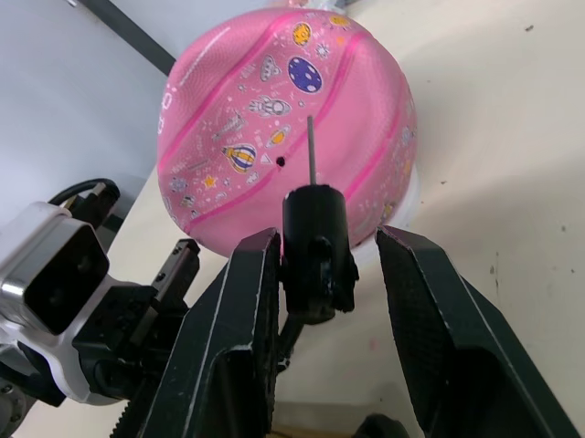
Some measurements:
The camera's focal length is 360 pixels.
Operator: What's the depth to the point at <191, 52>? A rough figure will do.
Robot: 8 inches
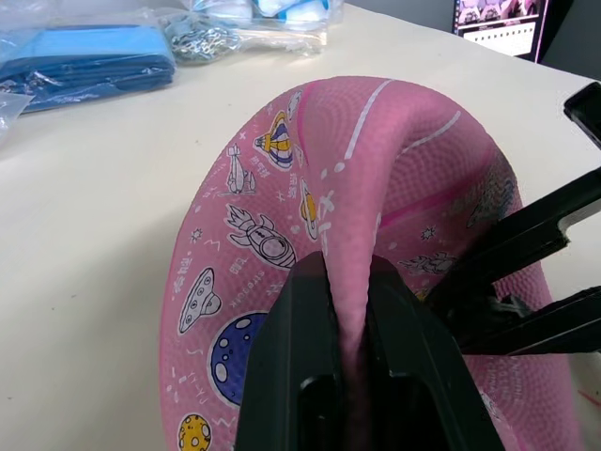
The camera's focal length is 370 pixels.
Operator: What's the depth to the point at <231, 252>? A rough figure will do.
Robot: 5 inches
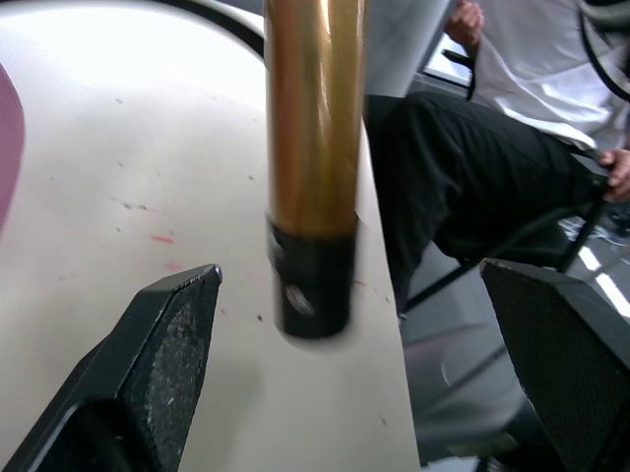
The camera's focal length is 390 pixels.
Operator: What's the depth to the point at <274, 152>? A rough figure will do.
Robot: 3 inches
